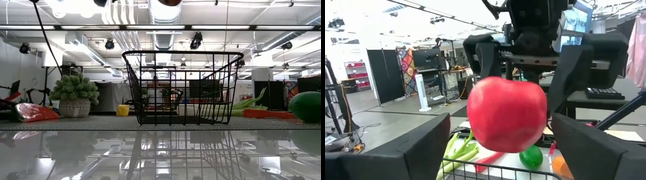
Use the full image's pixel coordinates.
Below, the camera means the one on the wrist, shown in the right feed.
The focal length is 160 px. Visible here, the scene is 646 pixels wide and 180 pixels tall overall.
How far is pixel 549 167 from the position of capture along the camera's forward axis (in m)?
0.478

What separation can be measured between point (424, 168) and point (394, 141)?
0.018 m

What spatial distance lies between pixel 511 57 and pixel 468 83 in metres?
4.354

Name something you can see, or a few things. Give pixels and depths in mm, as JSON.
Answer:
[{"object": "apple", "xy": [506, 112], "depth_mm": 122}]

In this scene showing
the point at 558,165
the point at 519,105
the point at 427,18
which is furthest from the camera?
the point at 427,18

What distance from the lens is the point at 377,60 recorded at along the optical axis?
14.152ft

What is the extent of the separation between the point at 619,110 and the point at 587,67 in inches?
17.30

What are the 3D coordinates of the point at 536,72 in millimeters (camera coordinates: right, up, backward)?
(66, 25, -215)

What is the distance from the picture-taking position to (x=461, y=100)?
4.385m

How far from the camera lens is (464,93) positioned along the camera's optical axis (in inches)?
177.77

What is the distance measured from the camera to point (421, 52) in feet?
12.990

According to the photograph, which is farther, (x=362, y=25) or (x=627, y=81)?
(x=362, y=25)

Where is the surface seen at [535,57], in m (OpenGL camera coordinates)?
(0.059, 0.042, -0.199)

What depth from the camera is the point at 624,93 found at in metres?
0.839

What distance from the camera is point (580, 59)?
15.5 centimetres

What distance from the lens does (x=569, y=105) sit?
2.892ft

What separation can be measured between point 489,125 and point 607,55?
5.48 inches

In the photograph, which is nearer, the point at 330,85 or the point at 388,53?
the point at 330,85
